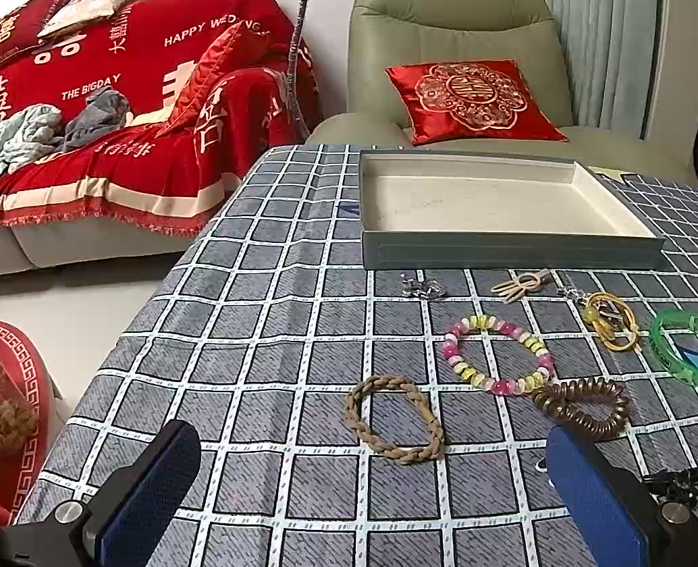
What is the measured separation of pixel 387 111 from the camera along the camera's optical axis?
123.3cm

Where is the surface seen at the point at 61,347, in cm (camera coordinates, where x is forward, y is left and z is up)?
(107.1, 90.5, -18.8)

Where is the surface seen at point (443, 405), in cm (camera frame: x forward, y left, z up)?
(22.7, -5.4, -7.0)

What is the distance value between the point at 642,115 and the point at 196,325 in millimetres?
1461

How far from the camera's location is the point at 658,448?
181 mm

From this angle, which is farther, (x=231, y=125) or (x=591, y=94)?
(x=591, y=94)

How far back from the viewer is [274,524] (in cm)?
17.2

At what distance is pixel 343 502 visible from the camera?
7.12 inches

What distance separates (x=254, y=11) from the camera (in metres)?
1.347

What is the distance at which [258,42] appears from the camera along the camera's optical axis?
1087 mm

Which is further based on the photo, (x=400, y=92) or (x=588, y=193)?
(x=400, y=92)

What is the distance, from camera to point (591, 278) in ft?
1.056

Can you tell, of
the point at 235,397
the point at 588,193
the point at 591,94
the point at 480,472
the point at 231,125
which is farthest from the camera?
the point at 591,94

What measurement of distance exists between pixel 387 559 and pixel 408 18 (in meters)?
1.467

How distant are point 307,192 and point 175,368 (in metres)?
0.280

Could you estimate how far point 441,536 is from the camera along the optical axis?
0.162 meters

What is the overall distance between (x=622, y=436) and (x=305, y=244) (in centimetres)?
29.7

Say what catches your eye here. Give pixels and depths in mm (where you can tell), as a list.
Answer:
- braided brown bracelet (395,428)
- pink-yellow bead bracelet (495,351)
- empty grey tray (510,250): 325 mm
- red-covered sofa (92,175): 1004 mm
- wooden hair clip (516,285): 312 mm
- brown coil hair tie (583,406)
